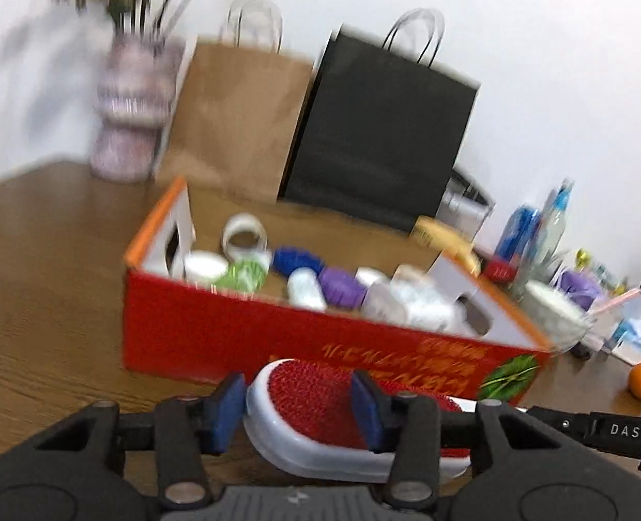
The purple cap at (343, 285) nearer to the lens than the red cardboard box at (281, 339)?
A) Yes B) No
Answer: B
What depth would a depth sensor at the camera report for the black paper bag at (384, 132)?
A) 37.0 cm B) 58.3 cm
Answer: B
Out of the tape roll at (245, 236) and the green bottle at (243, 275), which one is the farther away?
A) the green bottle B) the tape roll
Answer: B
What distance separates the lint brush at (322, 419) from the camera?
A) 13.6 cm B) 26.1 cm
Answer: A
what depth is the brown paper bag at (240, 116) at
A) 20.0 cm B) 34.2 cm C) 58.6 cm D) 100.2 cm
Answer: C
